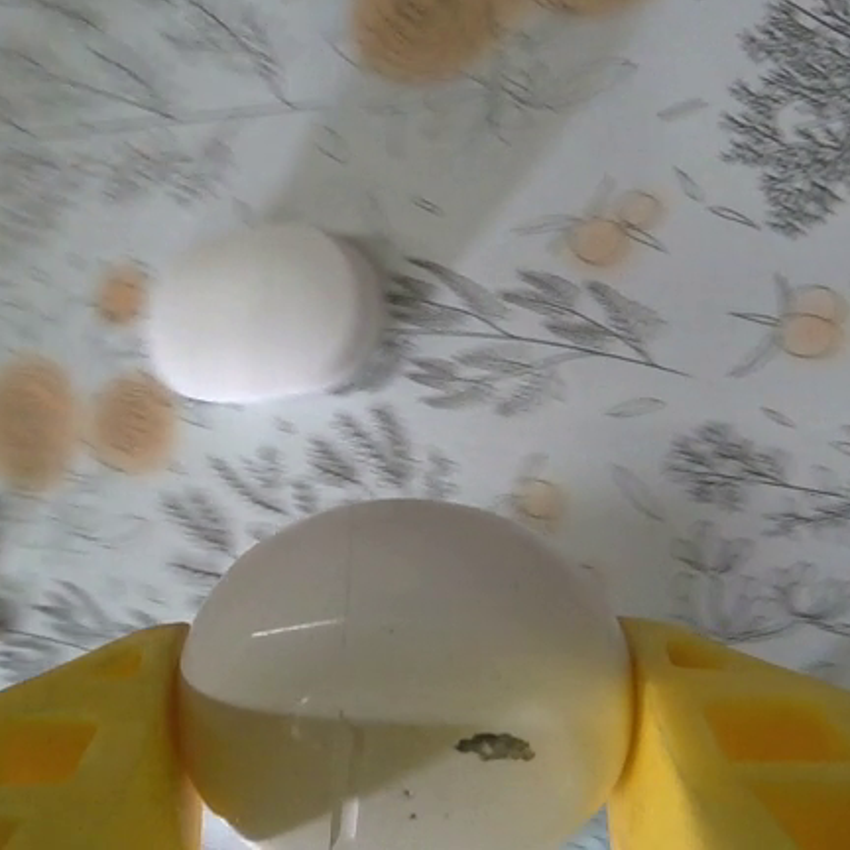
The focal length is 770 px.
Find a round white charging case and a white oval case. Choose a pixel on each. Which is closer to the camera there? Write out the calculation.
Round white charging case: pixel (406, 675), depth ≈ 7.7 cm
White oval case: pixel (264, 313), depth ≈ 17.7 cm
Depths: 7.7 < 17.7
Closer to the camera: round white charging case
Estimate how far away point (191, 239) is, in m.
0.218
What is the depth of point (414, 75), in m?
0.194
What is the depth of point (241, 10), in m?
0.216
